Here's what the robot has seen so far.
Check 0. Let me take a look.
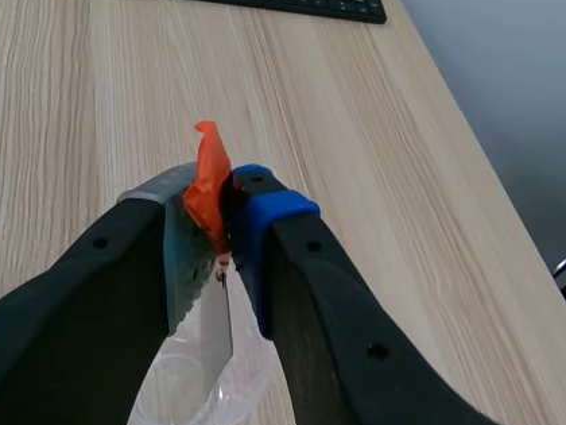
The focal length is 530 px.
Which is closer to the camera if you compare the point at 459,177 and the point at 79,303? point at 79,303
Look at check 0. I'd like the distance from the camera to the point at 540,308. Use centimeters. 47.5
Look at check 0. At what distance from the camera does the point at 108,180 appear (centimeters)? 41.2
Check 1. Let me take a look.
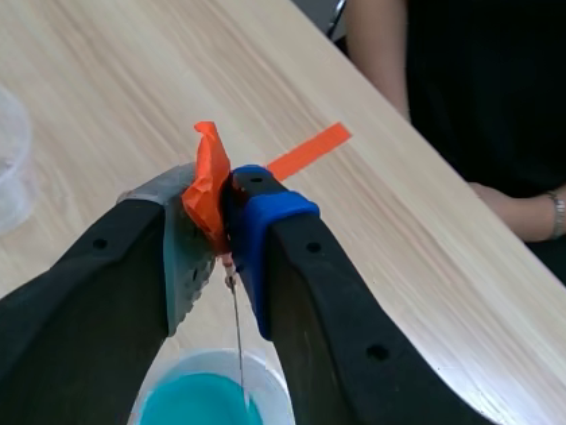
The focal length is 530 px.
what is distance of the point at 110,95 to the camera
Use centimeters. 46.5
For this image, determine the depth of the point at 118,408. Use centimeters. 9.4
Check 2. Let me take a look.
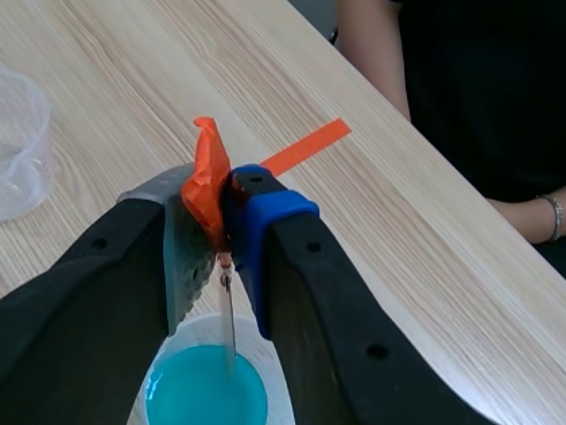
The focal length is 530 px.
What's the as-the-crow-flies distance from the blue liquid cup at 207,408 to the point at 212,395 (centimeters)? 0.8
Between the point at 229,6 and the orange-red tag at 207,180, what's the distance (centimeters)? 51.2
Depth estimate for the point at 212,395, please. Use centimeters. 37.1
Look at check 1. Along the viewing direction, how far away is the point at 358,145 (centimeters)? 50.6
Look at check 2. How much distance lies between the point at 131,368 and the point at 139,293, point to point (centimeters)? 1.4
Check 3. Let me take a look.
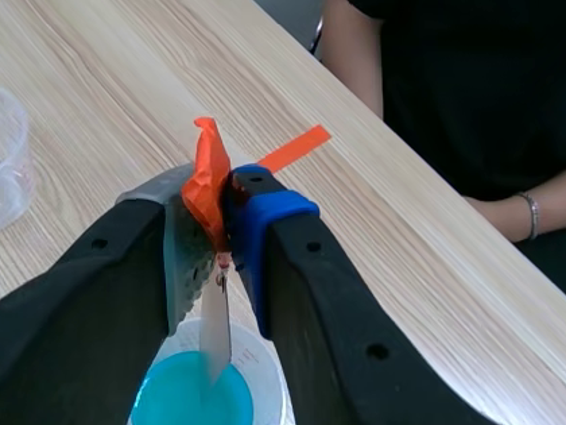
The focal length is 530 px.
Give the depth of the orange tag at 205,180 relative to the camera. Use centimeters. 11.2
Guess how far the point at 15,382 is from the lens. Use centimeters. 6.2
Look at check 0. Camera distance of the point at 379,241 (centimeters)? 46.0
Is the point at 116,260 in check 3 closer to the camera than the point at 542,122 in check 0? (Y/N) Y
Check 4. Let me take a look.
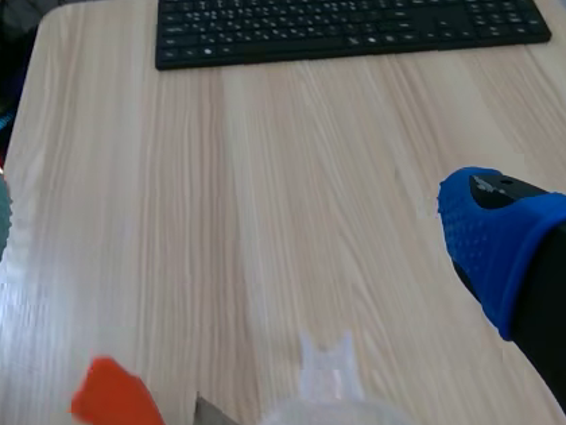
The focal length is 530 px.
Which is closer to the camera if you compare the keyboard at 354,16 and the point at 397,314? point at 397,314
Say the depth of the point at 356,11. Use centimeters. 56.6
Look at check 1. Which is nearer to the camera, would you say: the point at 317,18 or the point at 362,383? point at 362,383
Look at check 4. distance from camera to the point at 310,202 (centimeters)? 43.3
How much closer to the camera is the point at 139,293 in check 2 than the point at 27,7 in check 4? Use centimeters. 92.2
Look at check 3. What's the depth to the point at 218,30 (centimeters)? 57.4
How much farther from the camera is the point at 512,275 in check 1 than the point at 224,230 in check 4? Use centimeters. 6.7
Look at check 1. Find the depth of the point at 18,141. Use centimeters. 42.3
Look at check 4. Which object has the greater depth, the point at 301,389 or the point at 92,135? point at 92,135
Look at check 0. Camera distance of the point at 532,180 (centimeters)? 85.5
